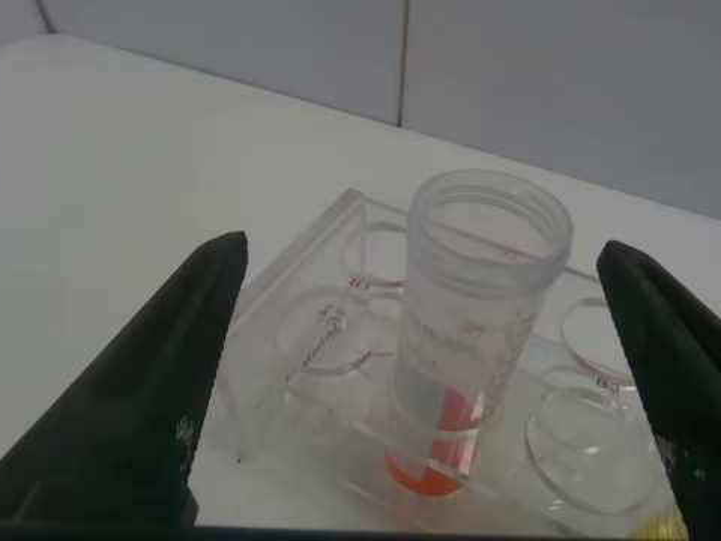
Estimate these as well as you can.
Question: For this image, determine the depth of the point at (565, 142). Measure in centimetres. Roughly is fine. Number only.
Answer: 29

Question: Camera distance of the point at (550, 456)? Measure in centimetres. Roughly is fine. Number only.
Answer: 17

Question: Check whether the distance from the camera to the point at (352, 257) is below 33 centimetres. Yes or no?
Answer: yes

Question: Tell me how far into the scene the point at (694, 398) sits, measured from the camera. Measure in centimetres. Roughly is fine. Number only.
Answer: 8

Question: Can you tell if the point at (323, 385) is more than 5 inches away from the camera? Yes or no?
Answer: yes

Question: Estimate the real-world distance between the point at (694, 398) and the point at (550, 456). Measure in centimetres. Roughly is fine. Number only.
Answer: 10

